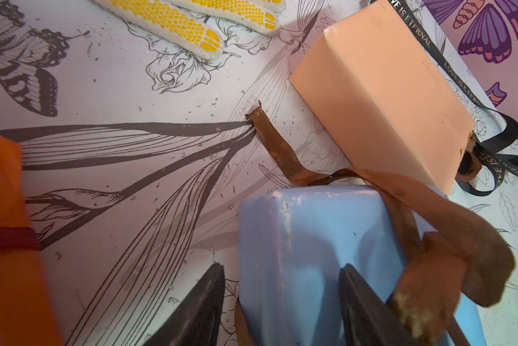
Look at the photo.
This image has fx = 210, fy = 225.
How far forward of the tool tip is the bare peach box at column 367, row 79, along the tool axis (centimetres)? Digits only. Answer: 11.8
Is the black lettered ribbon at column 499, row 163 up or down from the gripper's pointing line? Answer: down
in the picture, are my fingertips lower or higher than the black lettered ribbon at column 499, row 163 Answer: lower
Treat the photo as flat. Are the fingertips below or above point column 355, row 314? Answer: above
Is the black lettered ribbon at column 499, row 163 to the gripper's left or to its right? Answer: right
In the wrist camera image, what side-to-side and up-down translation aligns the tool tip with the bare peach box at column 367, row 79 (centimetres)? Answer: 7.0 right / 6.6 up
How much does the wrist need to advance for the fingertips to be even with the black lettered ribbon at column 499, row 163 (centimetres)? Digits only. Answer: 19.9
